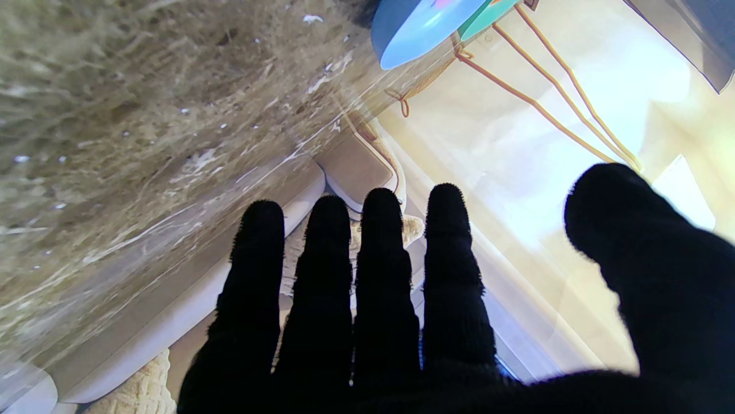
I want to know how far the spot at pixel (89,190) is from the camera. Measure in cm. Round it.
Answer:
Approx. 14 centimetres.
i need the depth for the spot at pixel (633,156)
Measure in cm. Round it.
Answer:
Approx. 58 centimetres.
The spot at pixel (458,137) is how far from the camera, in cm? Round it.
Answer:
Approx. 55 centimetres.
What's the camera depth reading for the spot at pixel (187,223), in cm? Round it.
Answer:
Approx. 30 centimetres.
The spot at pixel (100,24) is how far from the spot at pixel (488,256), in cm? Round it.
Answer:
Approx. 52 centimetres.
Please compare the spot at pixel (340,118) and the spot at pixel (100,24) and say which is nearer to the camera.
Answer:
The spot at pixel (100,24).
How far does the spot at pixel (488,256) lie from the point of view of this shot, in cm? Round it.
Answer:
Approx. 51 centimetres.
How far are the spot at pixel (633,156) and the spot at pixel (340,118) from each other, in cm? Round it.
Answer:
Approx. 57 centimetres.
